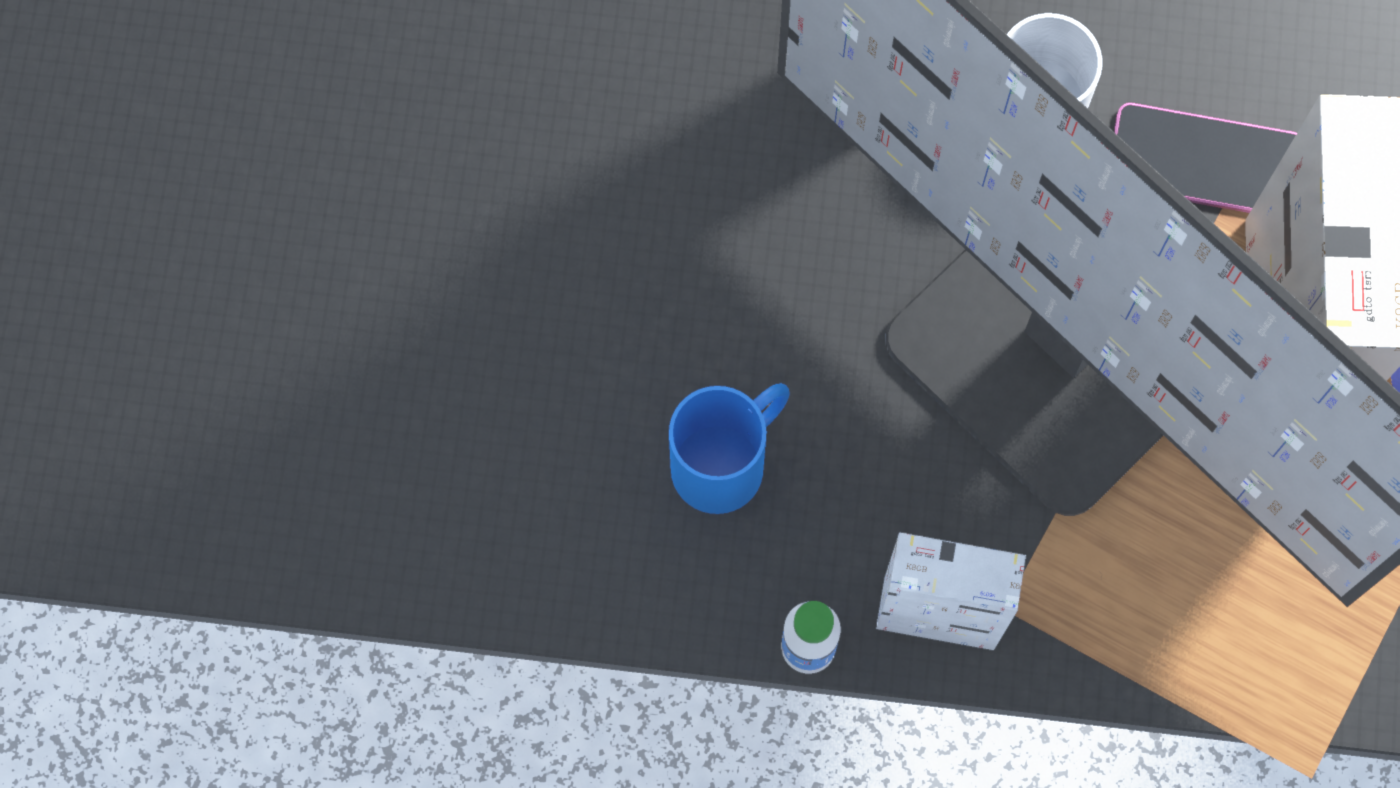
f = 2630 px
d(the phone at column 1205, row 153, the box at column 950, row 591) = 49cm.
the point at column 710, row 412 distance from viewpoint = 207cm.
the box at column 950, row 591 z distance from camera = 191cm.
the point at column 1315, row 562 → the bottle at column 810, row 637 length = 38cm.
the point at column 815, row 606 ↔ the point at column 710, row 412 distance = 19cm.
